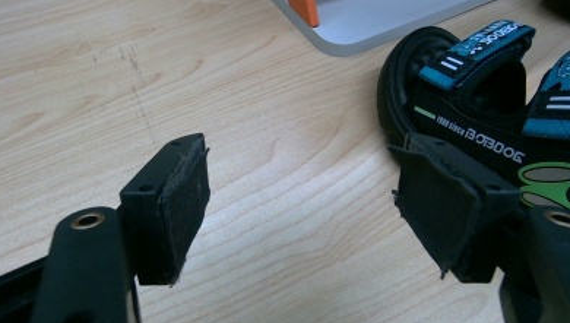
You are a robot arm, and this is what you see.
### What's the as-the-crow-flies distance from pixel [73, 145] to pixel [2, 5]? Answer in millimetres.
approximately 195 millimetres

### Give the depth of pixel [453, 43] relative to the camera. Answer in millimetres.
approximately 209 millimetres

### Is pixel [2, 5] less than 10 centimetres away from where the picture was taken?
no

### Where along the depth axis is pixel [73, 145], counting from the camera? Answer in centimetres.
approximately 20.2 centimetres

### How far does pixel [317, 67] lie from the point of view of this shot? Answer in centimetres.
approximately 24.4 centimetres

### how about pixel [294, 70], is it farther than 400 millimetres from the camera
no

